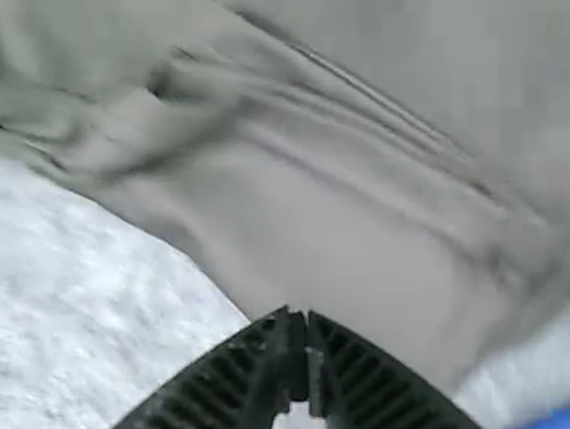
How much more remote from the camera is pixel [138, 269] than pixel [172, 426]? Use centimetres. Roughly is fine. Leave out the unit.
12

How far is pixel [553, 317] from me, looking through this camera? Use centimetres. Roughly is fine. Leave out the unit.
21

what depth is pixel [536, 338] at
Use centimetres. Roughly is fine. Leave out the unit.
22

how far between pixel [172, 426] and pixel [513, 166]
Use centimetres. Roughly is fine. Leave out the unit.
13

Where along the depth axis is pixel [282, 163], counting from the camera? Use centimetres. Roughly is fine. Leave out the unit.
20

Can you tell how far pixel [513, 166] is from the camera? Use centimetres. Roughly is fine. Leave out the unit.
19

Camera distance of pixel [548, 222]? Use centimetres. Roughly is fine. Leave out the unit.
20

